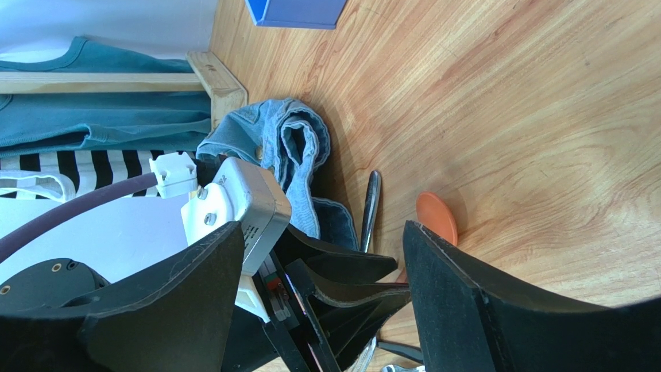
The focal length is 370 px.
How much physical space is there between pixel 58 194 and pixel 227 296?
43.4 cm

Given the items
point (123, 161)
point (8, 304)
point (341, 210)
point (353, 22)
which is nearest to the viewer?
point (8, 304)

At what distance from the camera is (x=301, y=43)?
395mm

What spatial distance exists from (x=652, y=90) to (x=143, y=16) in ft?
2.370

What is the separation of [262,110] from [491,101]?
303mm

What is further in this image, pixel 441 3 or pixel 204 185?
pixel 441 3

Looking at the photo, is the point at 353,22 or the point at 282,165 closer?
the point at 353,22

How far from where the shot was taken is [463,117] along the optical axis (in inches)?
8.77

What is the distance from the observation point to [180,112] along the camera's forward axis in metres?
0.576

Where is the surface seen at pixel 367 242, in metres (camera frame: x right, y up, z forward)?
(0.032, -0.049, 0.323)

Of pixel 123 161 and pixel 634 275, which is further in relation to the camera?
pixel 123 161

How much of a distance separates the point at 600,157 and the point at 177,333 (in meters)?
0.178

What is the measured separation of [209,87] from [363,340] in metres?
0.451

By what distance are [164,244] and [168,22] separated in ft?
1.893

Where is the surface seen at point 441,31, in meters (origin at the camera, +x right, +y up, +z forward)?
(0.069, 0.096, 0.229)

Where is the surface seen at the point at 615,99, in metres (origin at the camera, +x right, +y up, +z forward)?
(0.119, 0.036, 0.155)

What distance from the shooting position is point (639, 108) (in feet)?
0.487

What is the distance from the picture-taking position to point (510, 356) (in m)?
0.062

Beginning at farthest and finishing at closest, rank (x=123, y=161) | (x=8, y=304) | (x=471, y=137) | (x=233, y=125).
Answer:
(x=123, y=161)
(x=233, y=125)
(x=471, y=137)
(x=8, y=304)

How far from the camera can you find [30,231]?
14.3cm

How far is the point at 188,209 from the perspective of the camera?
17.9 cm

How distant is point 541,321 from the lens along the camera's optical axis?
0.172 feet

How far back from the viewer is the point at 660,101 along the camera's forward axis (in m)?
0.143
